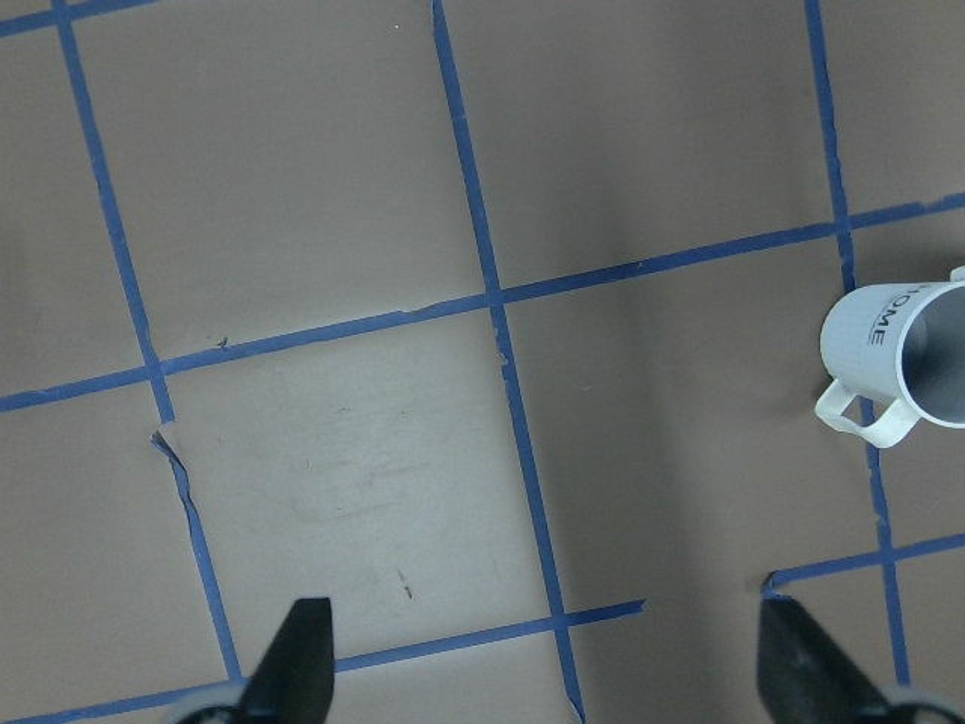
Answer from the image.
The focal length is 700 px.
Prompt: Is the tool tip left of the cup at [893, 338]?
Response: yes

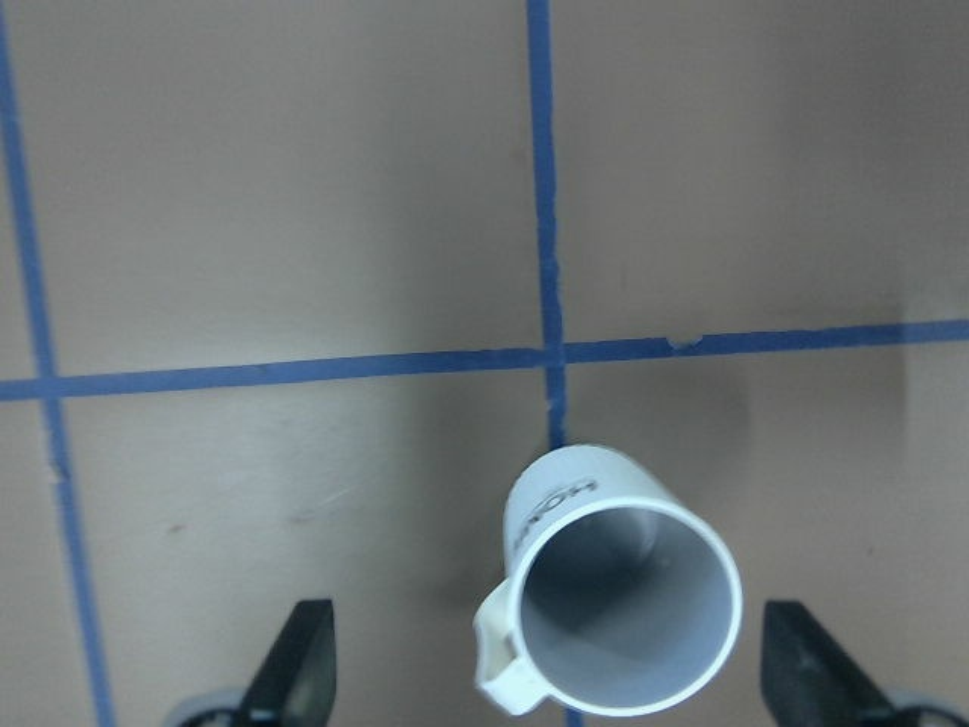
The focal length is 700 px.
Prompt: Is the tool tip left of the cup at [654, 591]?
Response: yes

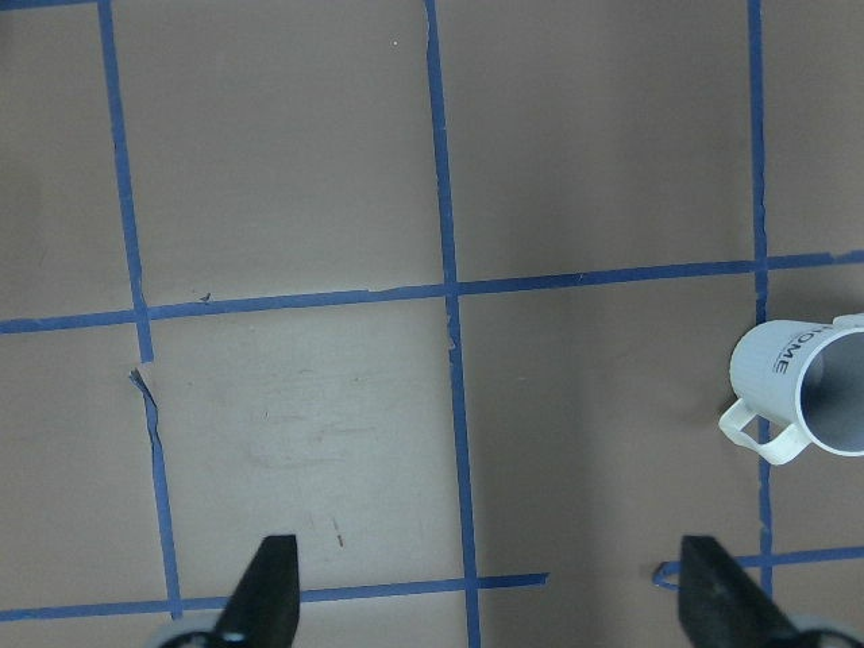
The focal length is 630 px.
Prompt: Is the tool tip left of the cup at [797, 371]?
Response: yes

